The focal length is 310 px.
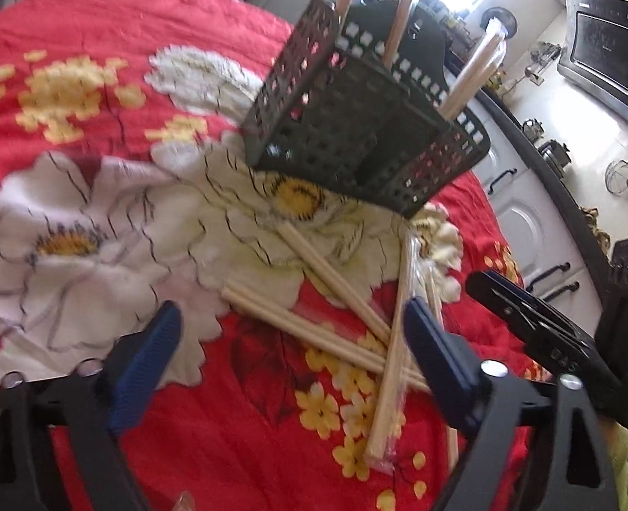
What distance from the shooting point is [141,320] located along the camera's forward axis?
11.4cm

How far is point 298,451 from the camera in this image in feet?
0.409

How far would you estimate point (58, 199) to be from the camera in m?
0.106

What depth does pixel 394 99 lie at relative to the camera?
0.563 ft

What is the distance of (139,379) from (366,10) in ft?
0.832

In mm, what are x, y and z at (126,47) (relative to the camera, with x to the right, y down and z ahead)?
(-157, -173, 182)

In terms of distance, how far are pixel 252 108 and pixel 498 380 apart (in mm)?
237

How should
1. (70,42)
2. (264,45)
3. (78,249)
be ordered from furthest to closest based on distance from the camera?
(264,45)
(70,42)
(78,249)

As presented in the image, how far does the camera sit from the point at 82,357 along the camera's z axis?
9.2 centimetres

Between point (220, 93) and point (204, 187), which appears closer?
point (204, 187)

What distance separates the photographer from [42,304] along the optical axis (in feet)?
0.293

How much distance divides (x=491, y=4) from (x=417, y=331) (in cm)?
271.5

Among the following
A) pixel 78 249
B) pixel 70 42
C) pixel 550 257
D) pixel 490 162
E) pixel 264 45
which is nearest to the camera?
pixel 78 249

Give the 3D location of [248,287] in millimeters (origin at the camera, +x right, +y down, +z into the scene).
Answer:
(-33, 17, 156)

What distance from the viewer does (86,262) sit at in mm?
110

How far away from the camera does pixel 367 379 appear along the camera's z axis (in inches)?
6.76

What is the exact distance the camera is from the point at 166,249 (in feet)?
0.455

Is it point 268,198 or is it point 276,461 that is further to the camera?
point 268,198

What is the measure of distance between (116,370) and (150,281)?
2.52 inches

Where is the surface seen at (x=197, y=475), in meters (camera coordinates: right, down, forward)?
(-0.043, 0.089, 0.093)

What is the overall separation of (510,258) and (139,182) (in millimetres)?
518

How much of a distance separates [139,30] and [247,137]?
17.3cm
